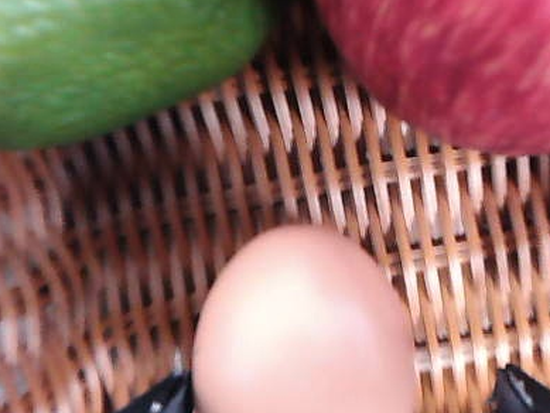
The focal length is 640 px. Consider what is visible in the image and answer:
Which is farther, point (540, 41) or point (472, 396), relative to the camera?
point (472, 396)

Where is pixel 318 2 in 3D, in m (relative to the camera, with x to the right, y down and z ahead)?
(0.007, -0.031, 0.100)

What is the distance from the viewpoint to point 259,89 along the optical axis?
0.143m

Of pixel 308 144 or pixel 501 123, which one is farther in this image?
pixel 308 144

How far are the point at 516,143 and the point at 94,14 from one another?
6.5 centimetres

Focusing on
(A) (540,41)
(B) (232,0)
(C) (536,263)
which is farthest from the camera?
(C) (536,263)

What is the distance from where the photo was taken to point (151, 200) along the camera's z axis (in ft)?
0.488

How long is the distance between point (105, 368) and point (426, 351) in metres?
0.074

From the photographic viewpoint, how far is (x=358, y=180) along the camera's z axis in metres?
0.142

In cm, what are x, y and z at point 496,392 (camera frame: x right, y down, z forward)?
(4.3, 3.6, 12.0)

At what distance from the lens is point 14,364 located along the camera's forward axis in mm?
140

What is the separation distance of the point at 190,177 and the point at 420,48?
3.04 inches

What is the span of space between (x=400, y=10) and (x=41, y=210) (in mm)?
99

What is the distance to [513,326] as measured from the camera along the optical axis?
143mm

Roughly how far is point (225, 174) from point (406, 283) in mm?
48

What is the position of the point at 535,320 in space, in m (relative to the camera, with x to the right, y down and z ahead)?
(0.060, 0.026, 0.142)

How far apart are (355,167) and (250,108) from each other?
0.087 ft

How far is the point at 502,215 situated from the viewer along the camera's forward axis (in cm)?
14.1

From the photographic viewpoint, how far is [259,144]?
14.5 centimetres

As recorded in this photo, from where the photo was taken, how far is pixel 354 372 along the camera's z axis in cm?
10.9

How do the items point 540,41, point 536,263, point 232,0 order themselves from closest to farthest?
point 540,41, point 232,0, point 536,263

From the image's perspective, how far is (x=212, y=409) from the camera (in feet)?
0.371

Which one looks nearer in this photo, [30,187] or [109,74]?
[109,74]
